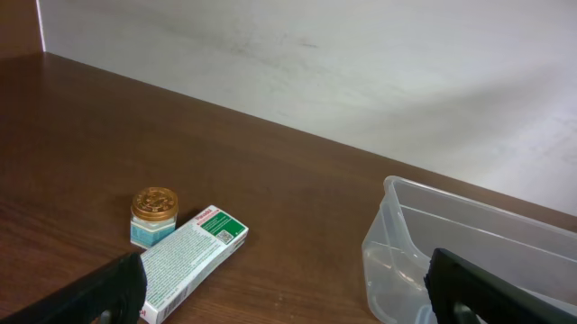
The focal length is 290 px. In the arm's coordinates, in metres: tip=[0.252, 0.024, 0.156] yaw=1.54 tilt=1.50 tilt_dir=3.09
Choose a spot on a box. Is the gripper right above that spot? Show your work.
Box: at (181, 260)
Spot straight below the gripper: below the image
Offset right in the image ≈ -0.053 m
Offset up in the image ≈ 0.107 m
Image right, in the arm's axes = (cos(yaw), sin(yaw)) = (cos(1.54), sin(1.54)) = (0.031, 1.000)
Image up, in the arm's axes = (-sin(yaw), cos(yaw)) = (-1.000, 0.031)
Move = offset right * image right + offset up * image up = -0.053 * (0.031, 1.000) + 0.107 * (-1.000, 0.031) = (-0.109, -0.050) m
Target = tip + move = (0.252, 0.024) + (-0.109, -0.050) = (0.143, -0.026) m
Distance to move = sqrt((-0.109)^2 + (-0.050)^2) = 0.120 m
Lined up (within 0.02 m)? 0.120 >= 0.02, so no
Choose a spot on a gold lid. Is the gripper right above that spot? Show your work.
Gold lid: at (155, 202)
Spot straight below the gripper: below the image
Offset right in the image ≈ -0.092 m
Offset up in the image ≈ 0.147 m
Image right, in the arm's axes = (cos(yaw), sin(yaw)) = (cos(1.54), sin(1.54)) = (0.031, 1.000)
Image up, in the arm's axes = (-sin(yaw), cos(yaw)) = (-1.000, 0.031)
Move = offset right * image right + offset up * image up = -0.092 * (0.031, 1.000) + 0.147 * (-1.000, 0.031) = (-0.150, -0.087) m
Target = tip + move = (0.252, 0.024) + (-0.150, -0.087) = (0.102, -0.063) m
Distance to move = sqrt((-0.150)^2 + (-0.087)^2) = 0.173 m
Lined up (within 0.02 m)? 0.173 >= 0.02, so no
